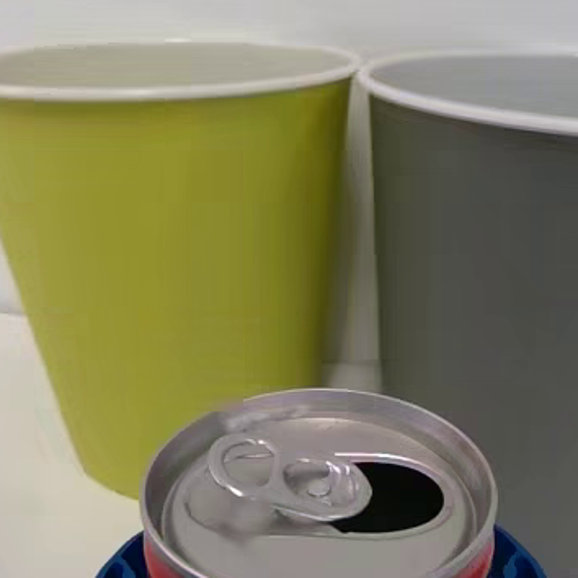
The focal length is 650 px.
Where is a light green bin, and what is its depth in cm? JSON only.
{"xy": [159, 239], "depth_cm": 27.4}
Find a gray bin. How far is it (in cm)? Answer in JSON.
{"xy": [554, 268], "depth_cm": 22.9}
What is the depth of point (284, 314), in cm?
33.0
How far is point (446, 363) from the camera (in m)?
0.28
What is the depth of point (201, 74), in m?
0.41
